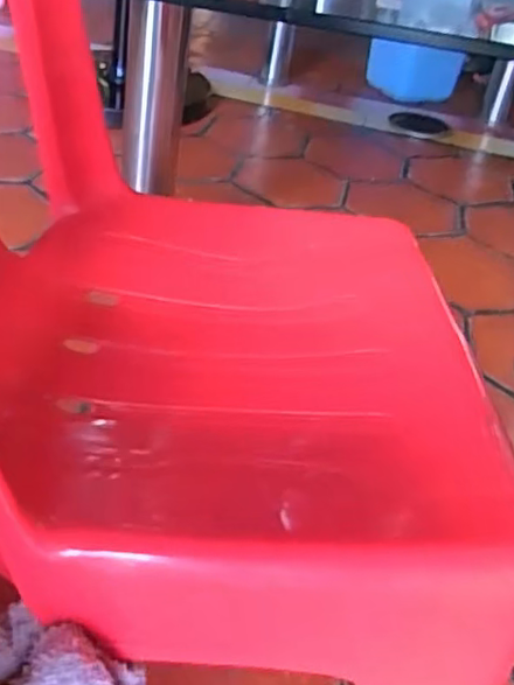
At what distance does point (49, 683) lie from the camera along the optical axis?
0.297 metres

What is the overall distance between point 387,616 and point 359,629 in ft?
0.048

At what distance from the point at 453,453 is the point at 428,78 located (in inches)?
75.54

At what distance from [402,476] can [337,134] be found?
54.49 inches

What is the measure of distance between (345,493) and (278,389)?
0.092 m

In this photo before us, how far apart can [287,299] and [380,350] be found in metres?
0.078

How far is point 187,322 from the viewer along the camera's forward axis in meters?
0.486

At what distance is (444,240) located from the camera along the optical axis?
131.1 cm

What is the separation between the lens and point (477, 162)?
1628mm

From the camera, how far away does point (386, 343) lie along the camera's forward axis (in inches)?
18.43

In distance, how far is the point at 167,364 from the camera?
1.487 feet

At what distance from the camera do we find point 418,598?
32.2cm

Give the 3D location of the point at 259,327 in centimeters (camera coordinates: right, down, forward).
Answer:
(0.1, -1.1, 48.9)

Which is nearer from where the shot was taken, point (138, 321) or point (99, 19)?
point (138, 321)

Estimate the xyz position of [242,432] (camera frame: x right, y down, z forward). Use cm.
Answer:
(-0.9, 5.0, 41.2)

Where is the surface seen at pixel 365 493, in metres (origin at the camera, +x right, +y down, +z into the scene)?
(0.052, 0.073, 0.369)

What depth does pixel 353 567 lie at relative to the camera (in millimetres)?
318

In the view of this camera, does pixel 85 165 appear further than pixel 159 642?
Yes

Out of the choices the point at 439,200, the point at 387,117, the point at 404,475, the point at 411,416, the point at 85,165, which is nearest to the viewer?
the point at 404,475

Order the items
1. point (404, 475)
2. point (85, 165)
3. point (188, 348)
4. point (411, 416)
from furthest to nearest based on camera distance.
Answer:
1. point (85, 165)
2. point (188, 348)
3. point (411, 416)
4. point (404, 475)

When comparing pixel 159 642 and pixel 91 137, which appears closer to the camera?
pixel 159 642

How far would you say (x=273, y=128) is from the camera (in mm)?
1611

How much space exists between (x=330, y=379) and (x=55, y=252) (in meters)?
0.215
